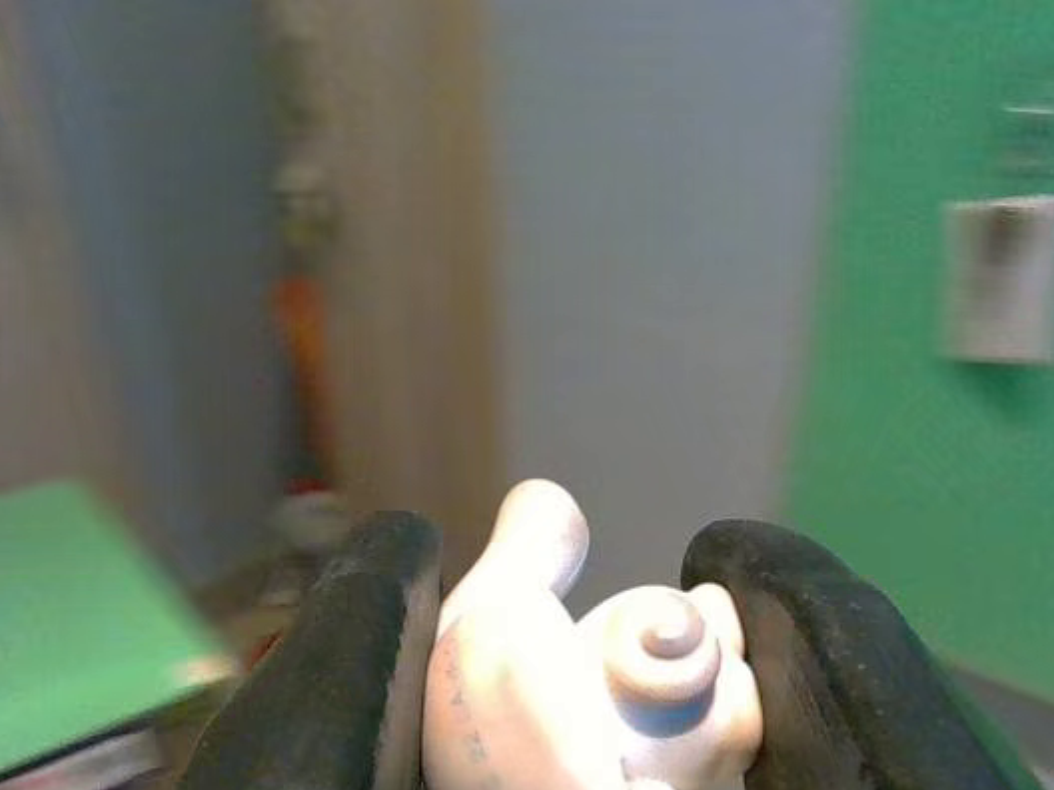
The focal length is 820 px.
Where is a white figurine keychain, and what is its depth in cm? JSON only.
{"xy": [561, 723], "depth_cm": 6.8}
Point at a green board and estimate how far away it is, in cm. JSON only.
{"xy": [979, 489], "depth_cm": 44.9}
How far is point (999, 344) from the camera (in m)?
0.413
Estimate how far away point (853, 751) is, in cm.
6.2
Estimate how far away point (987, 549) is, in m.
0.456
